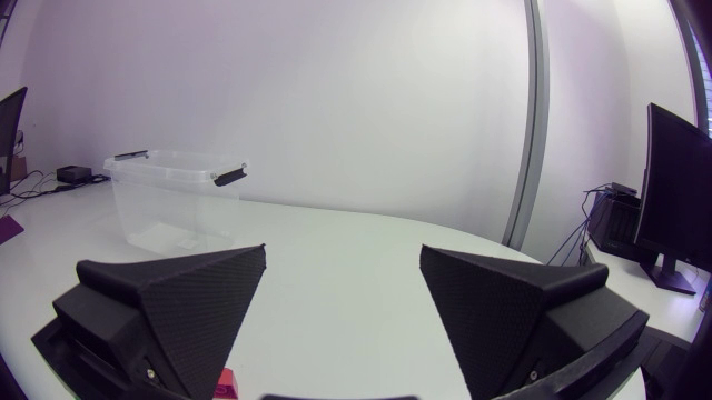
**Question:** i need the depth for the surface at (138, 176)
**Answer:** 320 millimeters

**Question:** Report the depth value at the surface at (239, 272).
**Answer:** 78 millimeters

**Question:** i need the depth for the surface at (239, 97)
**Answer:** 724 millimeters

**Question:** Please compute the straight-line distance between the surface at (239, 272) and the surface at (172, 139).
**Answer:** 904 millimeters

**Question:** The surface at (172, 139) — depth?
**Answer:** 741 millimeters

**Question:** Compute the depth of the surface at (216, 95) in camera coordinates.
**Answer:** 716 millimeters

